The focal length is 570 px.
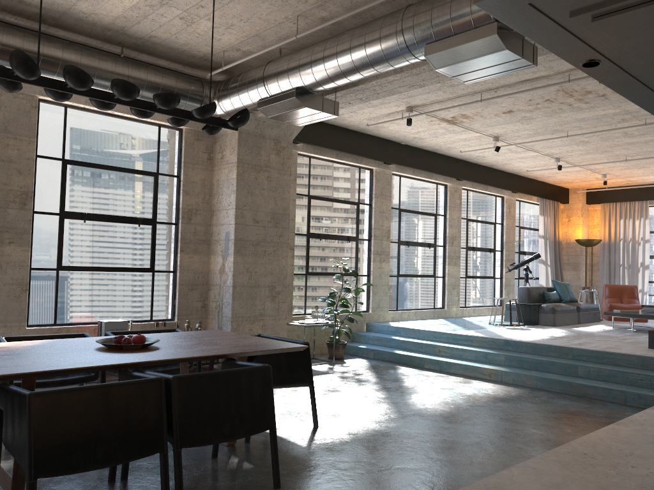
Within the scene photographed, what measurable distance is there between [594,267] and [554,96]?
29.2ft

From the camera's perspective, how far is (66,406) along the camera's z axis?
9.03ft

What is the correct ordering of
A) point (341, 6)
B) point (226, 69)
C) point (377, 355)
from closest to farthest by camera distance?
point (341, 6) → point (226, 69) → point (377, 355)

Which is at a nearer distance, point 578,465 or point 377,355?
point 578,465

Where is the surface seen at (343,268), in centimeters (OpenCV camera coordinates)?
(25, 36, 861)

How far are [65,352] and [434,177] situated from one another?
335 inches

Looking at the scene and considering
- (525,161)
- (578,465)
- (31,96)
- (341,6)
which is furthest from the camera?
(525,161)

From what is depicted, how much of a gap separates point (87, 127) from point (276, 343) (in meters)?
3.90

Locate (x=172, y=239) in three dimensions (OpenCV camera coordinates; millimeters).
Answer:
(-2009, -71, 7376)

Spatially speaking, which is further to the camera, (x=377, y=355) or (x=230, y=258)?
(x=377, y=355)

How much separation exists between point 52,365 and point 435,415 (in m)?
3.50

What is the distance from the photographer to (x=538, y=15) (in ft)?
2.45

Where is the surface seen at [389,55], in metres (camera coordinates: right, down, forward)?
(0.54, -1.65, 4.92)

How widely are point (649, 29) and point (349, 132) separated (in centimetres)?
862

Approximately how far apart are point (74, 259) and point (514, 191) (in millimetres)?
9685

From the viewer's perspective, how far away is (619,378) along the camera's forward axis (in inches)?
253

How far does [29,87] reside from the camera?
610 centimetres

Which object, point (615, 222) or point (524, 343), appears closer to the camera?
point (524, 343)

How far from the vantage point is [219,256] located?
7.50 meters

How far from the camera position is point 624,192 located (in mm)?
14127

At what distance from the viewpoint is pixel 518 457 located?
422 cm

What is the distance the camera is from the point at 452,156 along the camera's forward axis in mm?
11212

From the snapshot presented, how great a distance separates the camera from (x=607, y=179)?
1331cm
